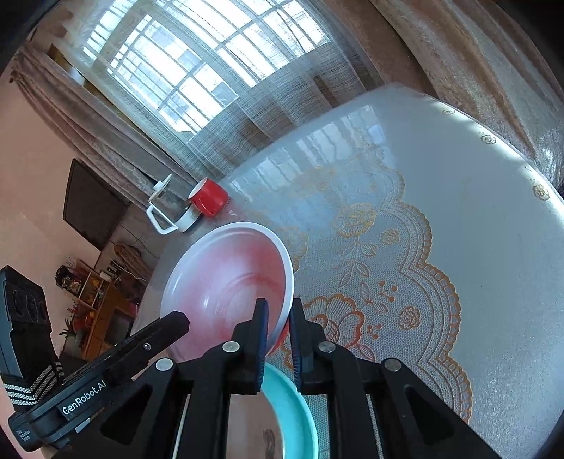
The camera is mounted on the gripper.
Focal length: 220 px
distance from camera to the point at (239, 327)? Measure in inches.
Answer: About 3.7 inches.
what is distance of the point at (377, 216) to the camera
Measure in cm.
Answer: It's about 24.1 centimeters away.
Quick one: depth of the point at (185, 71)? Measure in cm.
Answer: 84.0 centimeters from the camera.
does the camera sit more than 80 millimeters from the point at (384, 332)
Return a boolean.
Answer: True
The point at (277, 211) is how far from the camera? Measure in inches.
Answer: The depth is 15.3 inches.
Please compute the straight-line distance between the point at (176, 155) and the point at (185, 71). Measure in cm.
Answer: Approximately 53.7 centimeters.
